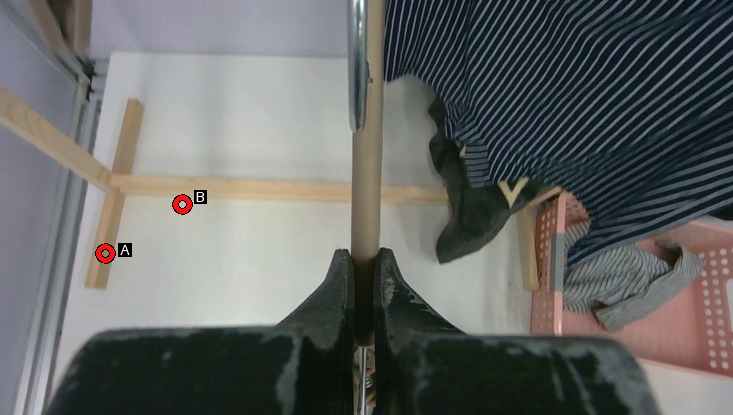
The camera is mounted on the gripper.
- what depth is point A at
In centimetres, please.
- ~48 centimeters
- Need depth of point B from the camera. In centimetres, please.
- ~52 centimeters
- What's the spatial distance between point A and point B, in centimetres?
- ~11 centimeters
